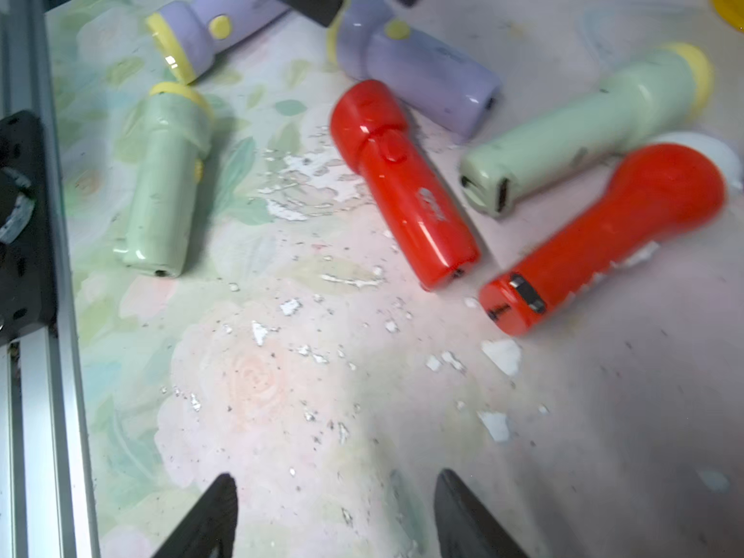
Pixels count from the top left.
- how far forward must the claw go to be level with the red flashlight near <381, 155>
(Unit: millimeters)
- 135 mm along the approach axis.
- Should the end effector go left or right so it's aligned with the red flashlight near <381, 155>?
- Confirmed: right.
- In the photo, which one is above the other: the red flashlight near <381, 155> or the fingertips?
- In the photo, the red flashlight near <381, 155> is above the fingertips.
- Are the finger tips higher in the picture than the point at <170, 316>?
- No.
